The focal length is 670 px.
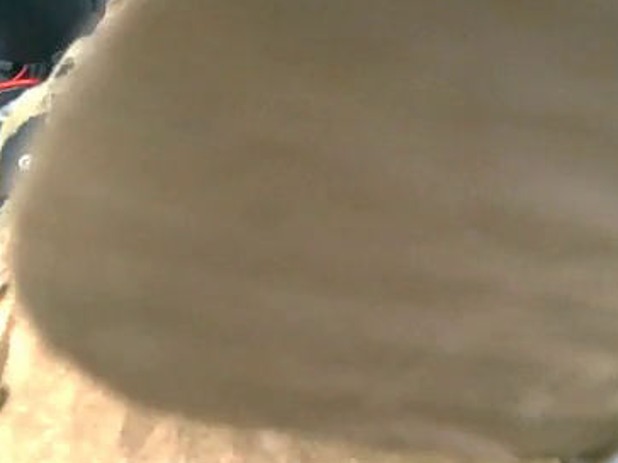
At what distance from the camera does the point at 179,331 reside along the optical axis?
51 millimetres

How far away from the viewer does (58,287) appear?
0.05 meters

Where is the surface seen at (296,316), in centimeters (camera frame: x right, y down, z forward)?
(-0.1, 0.7, 5.4)

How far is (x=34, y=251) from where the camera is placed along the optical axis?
0.05 m

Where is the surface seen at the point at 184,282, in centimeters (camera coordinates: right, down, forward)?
(-1.0, 0.4, 5.4)

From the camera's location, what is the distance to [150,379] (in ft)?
0.16

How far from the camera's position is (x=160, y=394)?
0.157 ft

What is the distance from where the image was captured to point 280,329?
53 millimetres

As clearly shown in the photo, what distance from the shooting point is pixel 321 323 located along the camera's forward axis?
0.177 feet

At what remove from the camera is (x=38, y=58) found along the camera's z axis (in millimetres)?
329

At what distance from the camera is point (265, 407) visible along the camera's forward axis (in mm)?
49
